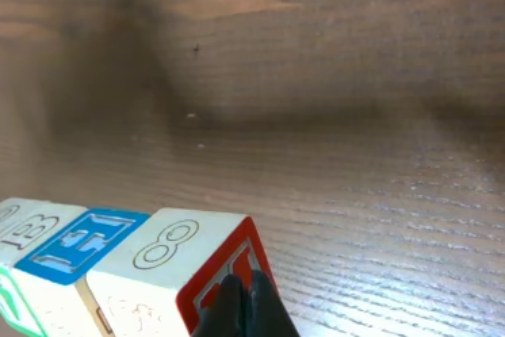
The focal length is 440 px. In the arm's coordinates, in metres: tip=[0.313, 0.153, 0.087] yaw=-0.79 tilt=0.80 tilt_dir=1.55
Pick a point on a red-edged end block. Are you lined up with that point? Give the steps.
Red-edged end block: at (167, 249)
Spot straight below the gripper: (376, 260)
Offset right in the image ≈ -0.018 m
Offset up in the image ≈ 0.012 m
Image right, in the arm's axes = (cos(yaw), sin(yaw)) = (cos(-0.79), sin(-0.79)) = (0.704, -0.710)
Image up, in the arm's axes = (-sin(yaw), cos(yaw)) = (0.710, 0.704)
Move = offset right × image right + offset up × image up = -0.018 × (0.704, -0.710) + 0.012 × (0.710, 0.704) = (-0.004, 0.021) m
Target = tip + move = (0.313, 0.153) + (-0.004, 0.021) = (0.309, 0.174) m
Distance to move = √((-0.004)² + 0.021²) = 0.021 m
Lined up (within 0.02 m)? 0.021 ≥ 0.02, so no
